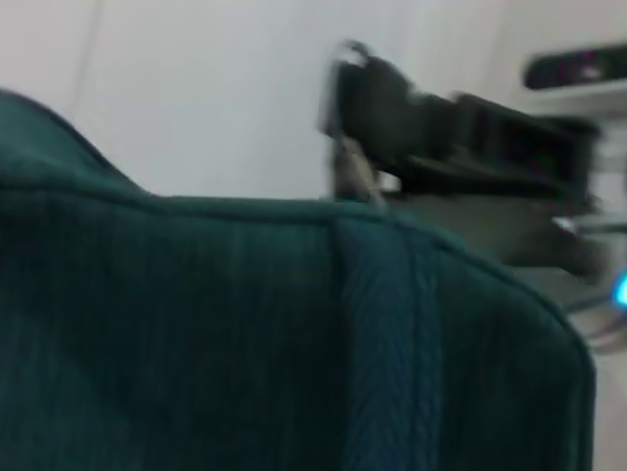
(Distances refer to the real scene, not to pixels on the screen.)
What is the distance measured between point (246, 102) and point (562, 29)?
2.635 feet

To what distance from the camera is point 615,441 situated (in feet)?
4.43

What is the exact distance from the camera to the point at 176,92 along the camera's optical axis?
2.422 feet

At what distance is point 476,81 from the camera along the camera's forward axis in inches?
57.86

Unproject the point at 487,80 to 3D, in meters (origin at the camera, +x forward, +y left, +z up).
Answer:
(1.518, -0.280, 0.250)

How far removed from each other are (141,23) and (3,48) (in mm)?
135

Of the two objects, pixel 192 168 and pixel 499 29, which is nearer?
pixel 192 168

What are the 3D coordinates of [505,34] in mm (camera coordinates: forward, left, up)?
(1512, -307, 322)

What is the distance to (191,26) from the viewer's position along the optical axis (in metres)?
0.74

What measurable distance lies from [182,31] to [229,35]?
6.9 cm

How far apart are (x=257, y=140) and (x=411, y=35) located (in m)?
0.37

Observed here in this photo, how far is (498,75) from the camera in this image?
4.959 ft

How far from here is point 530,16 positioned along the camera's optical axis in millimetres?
1500

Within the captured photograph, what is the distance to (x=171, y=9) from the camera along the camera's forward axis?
708 millimetres

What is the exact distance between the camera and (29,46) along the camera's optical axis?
58.3cm
